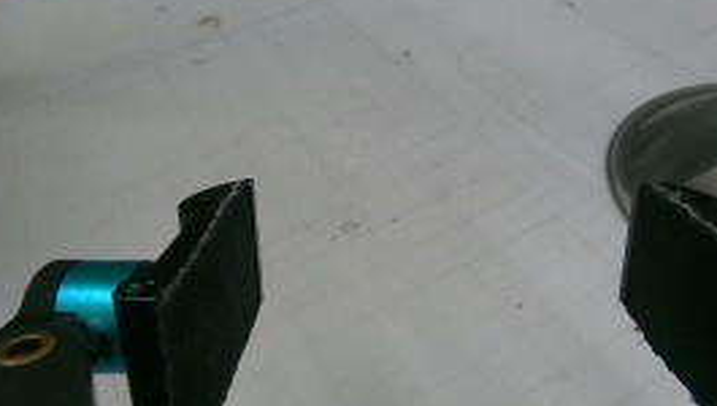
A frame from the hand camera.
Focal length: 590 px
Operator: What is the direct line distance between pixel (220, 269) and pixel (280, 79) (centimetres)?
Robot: 28.7 centimetres
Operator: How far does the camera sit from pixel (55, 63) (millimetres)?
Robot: 412 millimetres
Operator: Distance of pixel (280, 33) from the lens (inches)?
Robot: 15.8 inches
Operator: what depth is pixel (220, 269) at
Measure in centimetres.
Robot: 8.8 centimetres
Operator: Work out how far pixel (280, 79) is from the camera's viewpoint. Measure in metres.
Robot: 0.360 metres
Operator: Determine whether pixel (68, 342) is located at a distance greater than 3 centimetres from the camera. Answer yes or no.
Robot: yes
